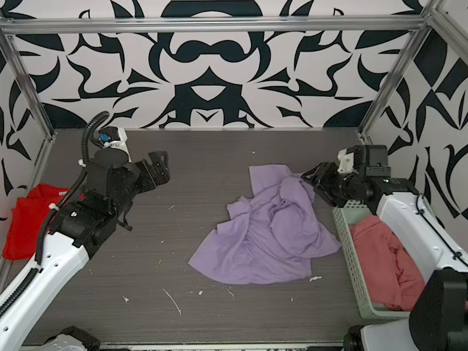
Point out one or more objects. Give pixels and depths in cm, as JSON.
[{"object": "aluminium frame back crossbar", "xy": [11, 27], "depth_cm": 95.3}]
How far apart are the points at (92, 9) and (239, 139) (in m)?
0.646
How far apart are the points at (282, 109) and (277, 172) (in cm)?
25.9
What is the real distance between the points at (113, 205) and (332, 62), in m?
0.871
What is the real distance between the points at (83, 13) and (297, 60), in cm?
66.3
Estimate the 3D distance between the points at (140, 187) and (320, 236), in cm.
56.3
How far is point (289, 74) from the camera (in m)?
1.111
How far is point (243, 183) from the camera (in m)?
1.083
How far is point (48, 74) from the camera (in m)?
1.094
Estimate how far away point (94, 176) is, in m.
0.532
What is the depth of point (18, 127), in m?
1.089
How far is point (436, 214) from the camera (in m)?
0.912
